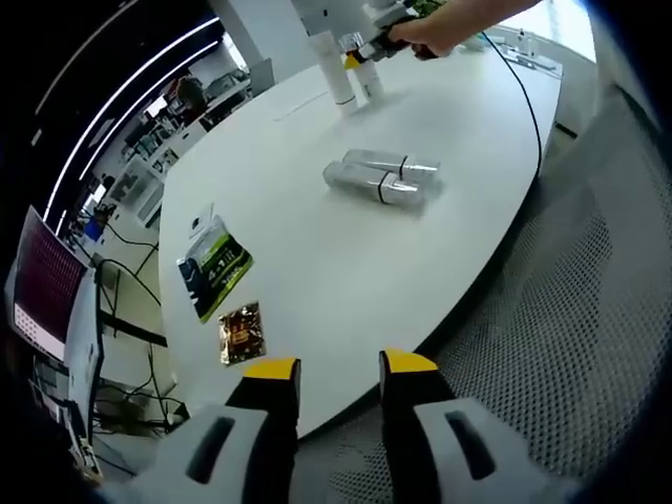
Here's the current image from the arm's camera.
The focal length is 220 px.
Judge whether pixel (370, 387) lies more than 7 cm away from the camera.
yes
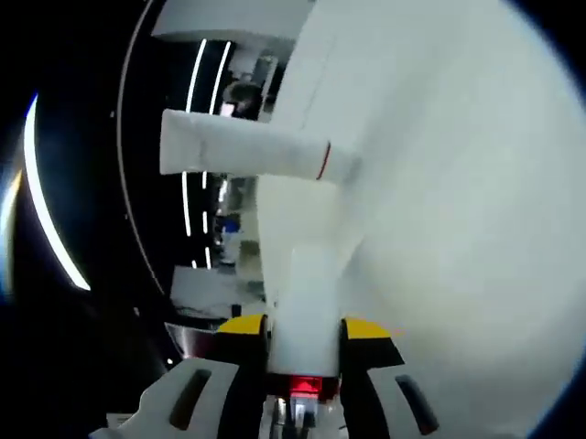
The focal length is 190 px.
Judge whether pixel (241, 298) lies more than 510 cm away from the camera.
no
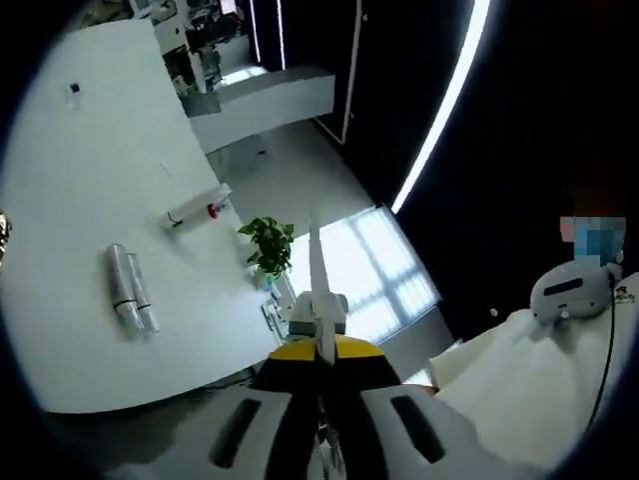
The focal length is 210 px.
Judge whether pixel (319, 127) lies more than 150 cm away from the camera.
yes
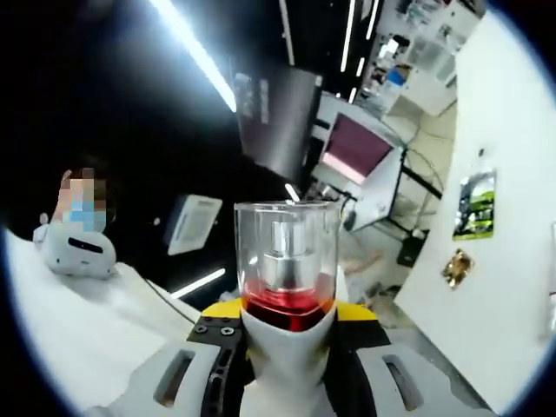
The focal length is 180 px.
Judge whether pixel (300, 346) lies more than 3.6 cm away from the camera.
yes
